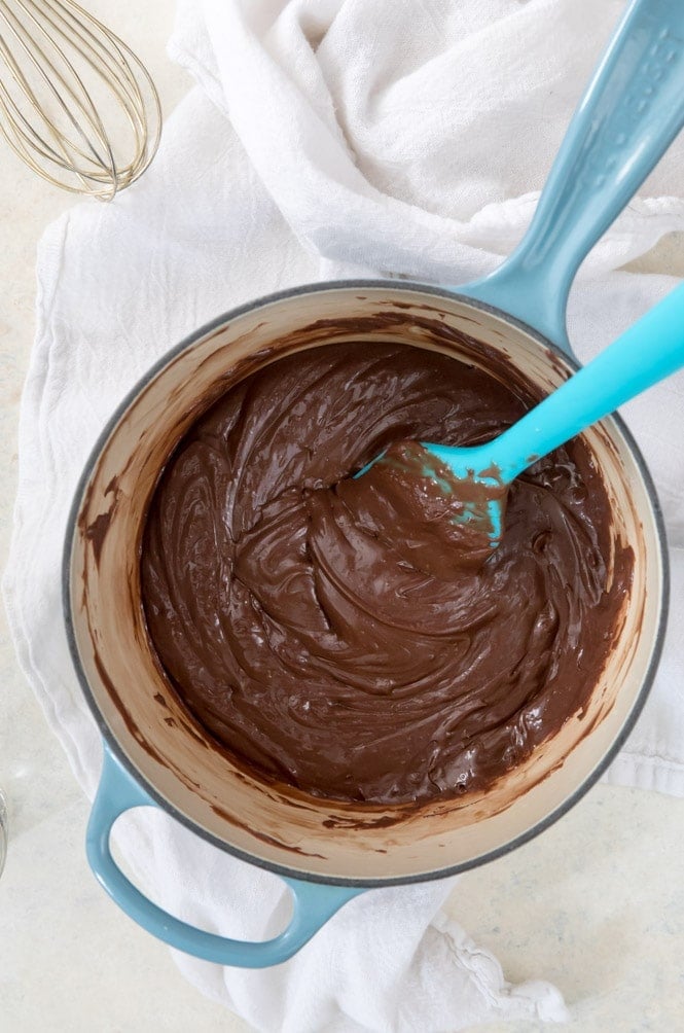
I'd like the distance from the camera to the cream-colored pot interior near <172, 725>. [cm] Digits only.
45.7
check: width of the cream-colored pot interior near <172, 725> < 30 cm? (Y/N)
Y.
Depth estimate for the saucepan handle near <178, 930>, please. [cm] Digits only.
41.0
